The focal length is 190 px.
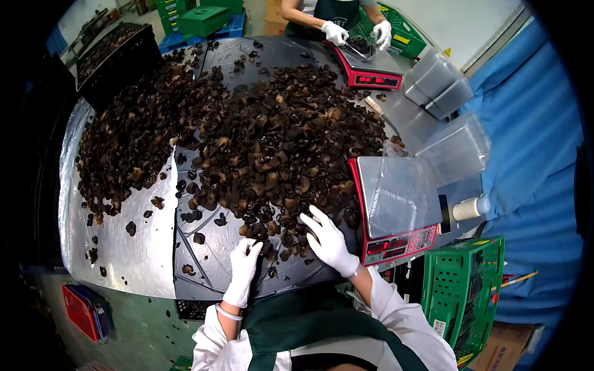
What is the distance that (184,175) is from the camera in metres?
0.517

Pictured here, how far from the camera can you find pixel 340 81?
2.298 feet

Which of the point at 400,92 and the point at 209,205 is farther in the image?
the point at 400,92

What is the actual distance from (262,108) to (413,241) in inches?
24.32

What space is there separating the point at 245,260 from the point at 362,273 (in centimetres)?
27.0

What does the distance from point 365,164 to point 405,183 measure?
137mm

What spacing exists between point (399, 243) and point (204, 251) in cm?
57.2

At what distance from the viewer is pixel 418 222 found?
0.463 meters

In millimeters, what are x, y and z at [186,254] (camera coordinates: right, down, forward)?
(-321, 186, 462)

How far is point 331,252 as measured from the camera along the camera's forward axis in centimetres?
40.7

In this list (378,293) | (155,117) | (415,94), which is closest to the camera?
(378,293)

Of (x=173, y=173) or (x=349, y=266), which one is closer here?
(x=349, y=266)

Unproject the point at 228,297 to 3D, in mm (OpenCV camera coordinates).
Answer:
(-157, 244, 365)

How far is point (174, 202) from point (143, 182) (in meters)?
0.145

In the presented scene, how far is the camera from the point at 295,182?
520mm

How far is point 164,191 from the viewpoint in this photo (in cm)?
49.4

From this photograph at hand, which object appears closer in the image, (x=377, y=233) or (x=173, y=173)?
(x=377, y=233)

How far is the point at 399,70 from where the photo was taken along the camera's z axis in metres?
0.670

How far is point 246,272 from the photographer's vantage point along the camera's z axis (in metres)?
0.396

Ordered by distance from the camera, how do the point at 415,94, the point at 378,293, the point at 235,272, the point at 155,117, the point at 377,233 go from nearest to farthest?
the point at 378,293, the point at 235,272, the point at 377,233, the point at 155,117, the point at 415,94

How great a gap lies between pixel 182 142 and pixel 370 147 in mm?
613

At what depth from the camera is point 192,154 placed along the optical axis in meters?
0.536

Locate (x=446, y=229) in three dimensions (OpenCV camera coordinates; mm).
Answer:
(607, 163, 594)
